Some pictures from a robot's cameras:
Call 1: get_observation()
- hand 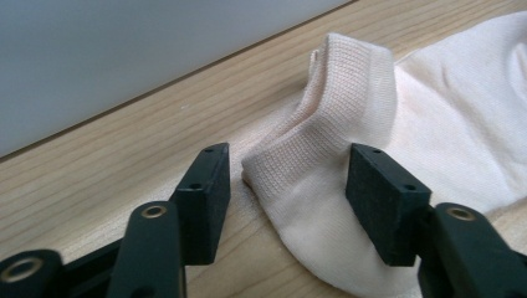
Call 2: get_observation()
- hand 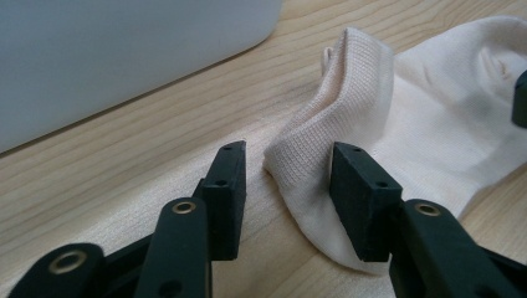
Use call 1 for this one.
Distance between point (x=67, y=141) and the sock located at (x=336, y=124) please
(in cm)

About 11.4 centimeters.

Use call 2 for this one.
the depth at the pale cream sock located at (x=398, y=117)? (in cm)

About 12.8 centimeters.

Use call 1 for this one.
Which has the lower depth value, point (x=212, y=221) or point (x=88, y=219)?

Point (x=212, y=221).

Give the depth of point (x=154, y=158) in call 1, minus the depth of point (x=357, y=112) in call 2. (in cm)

2.0 centimeters.

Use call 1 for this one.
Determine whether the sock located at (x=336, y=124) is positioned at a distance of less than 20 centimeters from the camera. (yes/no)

Yes.

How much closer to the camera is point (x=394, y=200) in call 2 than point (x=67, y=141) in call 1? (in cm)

5.0 centimeters.

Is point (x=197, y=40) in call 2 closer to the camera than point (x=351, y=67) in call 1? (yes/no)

No.

